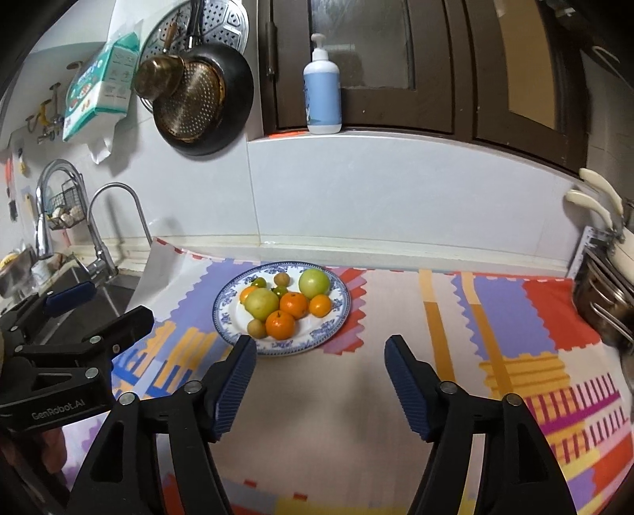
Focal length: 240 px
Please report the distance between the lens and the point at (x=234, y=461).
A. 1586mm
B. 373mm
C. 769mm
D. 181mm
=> D
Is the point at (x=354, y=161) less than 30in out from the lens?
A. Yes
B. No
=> A
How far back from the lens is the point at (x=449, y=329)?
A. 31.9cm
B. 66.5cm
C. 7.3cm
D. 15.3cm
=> A
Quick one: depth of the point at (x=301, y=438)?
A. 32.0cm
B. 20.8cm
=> B
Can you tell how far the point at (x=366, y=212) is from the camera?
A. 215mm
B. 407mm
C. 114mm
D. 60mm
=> B
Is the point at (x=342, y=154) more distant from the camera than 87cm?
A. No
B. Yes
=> A
